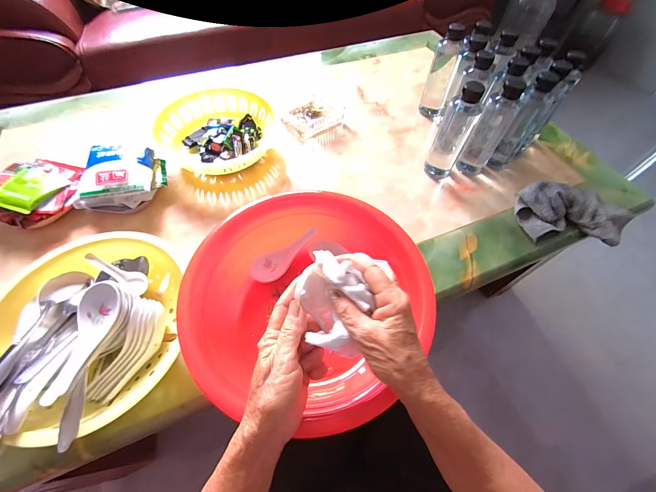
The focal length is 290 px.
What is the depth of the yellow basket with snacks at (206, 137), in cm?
58.8
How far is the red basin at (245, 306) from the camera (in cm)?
39.0
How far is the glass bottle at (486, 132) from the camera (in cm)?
52.2
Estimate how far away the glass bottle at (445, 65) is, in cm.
61.9
